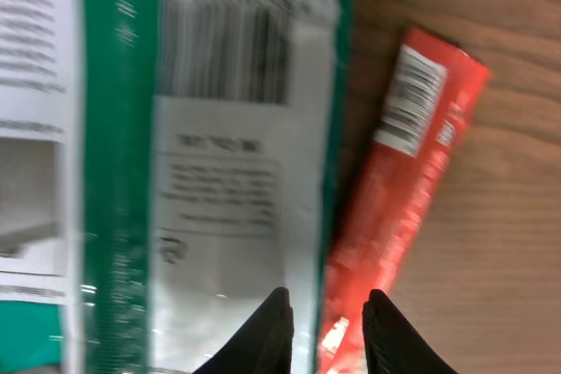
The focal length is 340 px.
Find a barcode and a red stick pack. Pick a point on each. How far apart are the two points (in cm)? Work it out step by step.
Barcode: pixel (419, 79), depth: about 11.1 cm
Red stick pack: pixel (439, 78), depth: about 11.4 cm
Difference across the image: about 0.8 cm
Depth difference = 11.4 - 11.1 = 0.3 cm
Distance = sqrt(difference across the image^2 + depth difference^2) = sqrt(0.8^2 + 0.3^2) = 0.9 cm
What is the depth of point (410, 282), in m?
0.133
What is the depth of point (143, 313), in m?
0.102
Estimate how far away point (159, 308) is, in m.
0.103
